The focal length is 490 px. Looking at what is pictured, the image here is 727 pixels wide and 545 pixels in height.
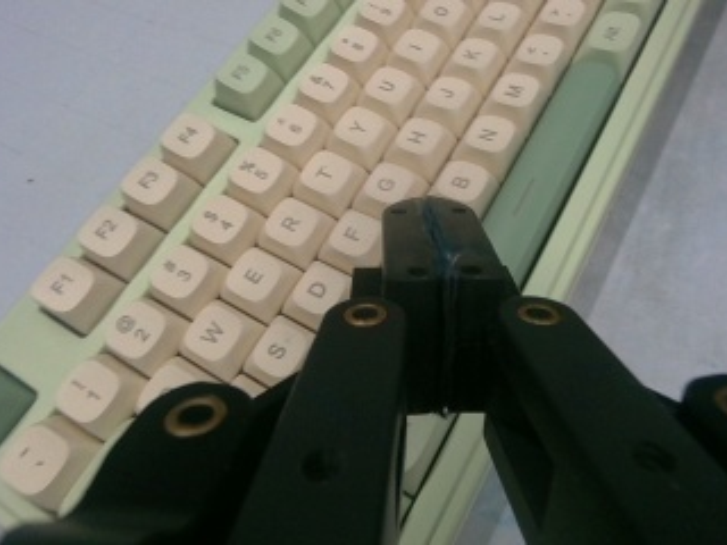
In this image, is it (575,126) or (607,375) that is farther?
(575,126)

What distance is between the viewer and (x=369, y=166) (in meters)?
0.153

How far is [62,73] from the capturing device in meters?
0.250

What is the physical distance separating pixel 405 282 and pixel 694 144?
5.52 inches

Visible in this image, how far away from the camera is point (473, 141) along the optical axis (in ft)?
0.477

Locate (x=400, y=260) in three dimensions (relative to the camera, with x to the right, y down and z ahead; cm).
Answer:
(0.7, -0.2, 9.0)

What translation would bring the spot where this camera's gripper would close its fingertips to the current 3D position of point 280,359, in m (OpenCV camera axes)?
(-0.033, 0.027, 0.021)

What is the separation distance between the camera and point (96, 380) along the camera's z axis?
132 mm

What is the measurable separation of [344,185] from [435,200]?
0.138 feet

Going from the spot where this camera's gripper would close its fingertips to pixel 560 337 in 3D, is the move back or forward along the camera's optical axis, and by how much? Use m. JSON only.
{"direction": "back", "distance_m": 0.035}

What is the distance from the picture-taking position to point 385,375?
0.215 feet

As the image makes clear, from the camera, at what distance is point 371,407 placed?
0.060 metres

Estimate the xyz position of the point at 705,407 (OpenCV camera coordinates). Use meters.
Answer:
(0.043, 0.017, 0.059)

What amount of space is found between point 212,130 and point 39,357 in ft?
0.272

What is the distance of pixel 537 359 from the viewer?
0.067m

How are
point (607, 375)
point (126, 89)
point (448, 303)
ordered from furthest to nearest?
point (126, 89)
point (448, 303)
point (607, 375)

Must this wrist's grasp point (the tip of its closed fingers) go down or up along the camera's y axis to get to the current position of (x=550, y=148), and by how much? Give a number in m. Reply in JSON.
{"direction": "up", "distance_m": 0.032}

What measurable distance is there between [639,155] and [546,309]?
11.8 centimetres

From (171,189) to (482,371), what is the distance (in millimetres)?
111

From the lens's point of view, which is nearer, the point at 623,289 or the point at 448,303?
the point at 448,303

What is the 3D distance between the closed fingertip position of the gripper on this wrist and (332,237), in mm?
39

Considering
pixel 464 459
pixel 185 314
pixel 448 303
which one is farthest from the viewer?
pixel 185 314

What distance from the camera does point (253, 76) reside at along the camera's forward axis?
16.5 cm

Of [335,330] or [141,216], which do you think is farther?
[141,216]

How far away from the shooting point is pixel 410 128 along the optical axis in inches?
5.99

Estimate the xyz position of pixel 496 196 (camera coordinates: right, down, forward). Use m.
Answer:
(0.039, -0.022, 0.143)

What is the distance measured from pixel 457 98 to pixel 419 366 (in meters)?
0.099
